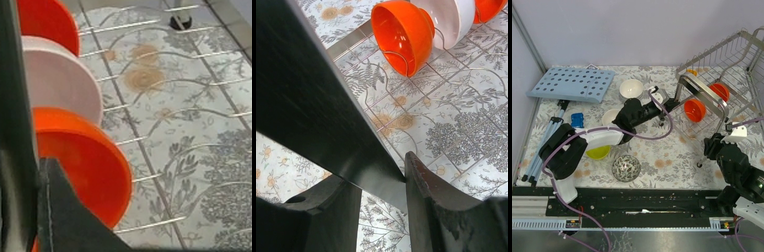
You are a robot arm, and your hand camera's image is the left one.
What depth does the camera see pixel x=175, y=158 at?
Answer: Roughly 46.3 cm
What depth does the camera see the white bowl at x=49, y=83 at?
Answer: Roughly 35.3 cm
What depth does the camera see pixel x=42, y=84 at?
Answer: Roughly 35.3 cm
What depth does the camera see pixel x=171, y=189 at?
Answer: Roughly 44.1 cm
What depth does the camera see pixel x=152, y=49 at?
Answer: Roughly 57.0 cm
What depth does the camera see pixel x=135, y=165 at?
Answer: Roughly 45.8 cm
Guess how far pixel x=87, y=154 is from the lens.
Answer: Roughly 31.4 cm
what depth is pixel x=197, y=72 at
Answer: Roughly 54.3 cm
